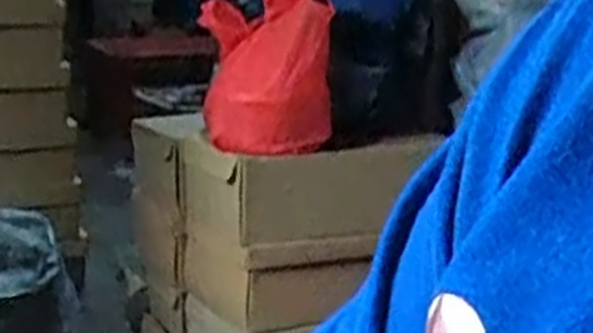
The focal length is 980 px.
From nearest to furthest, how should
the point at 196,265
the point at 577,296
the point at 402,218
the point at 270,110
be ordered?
the point at 577,296
the point at 402,218
the point at 270,110
the point at 196,265

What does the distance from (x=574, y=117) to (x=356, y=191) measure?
98.0cm

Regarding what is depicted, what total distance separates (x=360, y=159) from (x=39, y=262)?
28.60 inches

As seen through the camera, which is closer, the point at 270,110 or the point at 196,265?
the point at 270,110

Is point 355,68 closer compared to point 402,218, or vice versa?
point 402,218

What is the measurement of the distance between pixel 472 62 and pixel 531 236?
3.451 ft

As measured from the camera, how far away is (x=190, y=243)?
1.22 m

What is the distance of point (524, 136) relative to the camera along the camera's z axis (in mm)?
242

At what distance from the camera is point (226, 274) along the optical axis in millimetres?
1140

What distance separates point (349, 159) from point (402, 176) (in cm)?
10.6

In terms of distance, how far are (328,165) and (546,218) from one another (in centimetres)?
93.6

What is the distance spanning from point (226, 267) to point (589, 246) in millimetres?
938

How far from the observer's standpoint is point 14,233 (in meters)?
1.67

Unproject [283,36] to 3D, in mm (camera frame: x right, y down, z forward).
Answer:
(-14, -147, 1117)

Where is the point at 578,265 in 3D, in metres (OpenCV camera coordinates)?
(0.060, 0.021, 0.212)

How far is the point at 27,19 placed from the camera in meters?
1.89

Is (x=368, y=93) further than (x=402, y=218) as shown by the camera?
Yes

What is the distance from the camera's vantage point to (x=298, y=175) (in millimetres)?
1129

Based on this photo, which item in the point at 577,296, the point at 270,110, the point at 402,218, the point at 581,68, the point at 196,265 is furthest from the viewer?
the point at 196,265

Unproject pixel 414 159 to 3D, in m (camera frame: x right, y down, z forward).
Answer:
(0.153, -0.009, 1.285)

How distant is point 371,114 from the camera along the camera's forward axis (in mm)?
1207

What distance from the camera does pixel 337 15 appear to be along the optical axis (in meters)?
1.13

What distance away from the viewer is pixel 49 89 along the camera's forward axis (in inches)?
73.92
